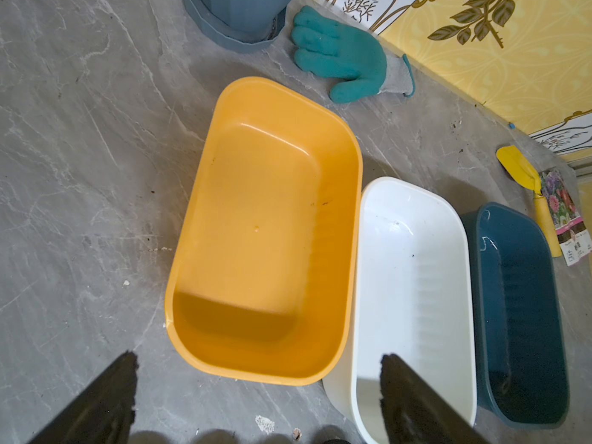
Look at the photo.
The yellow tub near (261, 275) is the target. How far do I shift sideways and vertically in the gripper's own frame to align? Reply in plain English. Shift 0.8 centimetres to the right and 10.6 centimetres down.
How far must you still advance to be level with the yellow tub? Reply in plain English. 17.6 centimetres more.
